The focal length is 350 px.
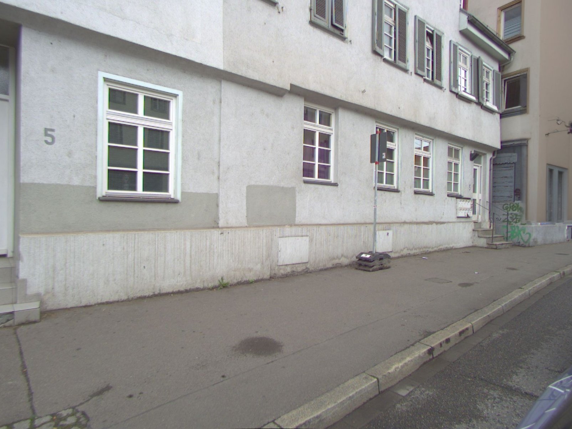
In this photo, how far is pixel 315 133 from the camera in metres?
7.82

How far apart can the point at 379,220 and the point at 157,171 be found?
5.77m

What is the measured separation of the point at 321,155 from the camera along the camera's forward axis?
8186 mm

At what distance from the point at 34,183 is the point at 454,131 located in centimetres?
1116

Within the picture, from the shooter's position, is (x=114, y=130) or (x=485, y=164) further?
(x=485, y=164)

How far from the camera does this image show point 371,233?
8.70 m

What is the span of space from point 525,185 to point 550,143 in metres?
1.84

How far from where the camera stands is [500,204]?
1448 cm

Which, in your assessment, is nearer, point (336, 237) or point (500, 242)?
point (336, 237)

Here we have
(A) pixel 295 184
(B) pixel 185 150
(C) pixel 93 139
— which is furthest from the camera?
(A) pixel 295 184

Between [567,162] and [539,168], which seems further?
[567,162]

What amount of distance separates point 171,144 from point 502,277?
22.2 feet

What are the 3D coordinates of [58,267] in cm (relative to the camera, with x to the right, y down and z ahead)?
(-283, 63, 433)

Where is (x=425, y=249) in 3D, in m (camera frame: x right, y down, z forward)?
(4.08, 1.00, 10.54)

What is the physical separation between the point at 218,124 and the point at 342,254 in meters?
3.91

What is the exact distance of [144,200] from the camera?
5.17 m

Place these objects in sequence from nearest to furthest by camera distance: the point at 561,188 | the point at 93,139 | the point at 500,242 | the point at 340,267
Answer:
the point at 93,139
the point at 340,267
the point at 500,242
the point at 561,188

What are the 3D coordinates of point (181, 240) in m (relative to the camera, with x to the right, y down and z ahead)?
(-1.61, 0.38, 5.41)

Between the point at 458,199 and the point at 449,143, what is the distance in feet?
6.06

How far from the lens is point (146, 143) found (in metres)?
5.31

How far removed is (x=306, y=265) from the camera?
7218 mm

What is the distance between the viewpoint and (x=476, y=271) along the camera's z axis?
7.82m

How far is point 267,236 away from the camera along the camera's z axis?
6522 millimetres
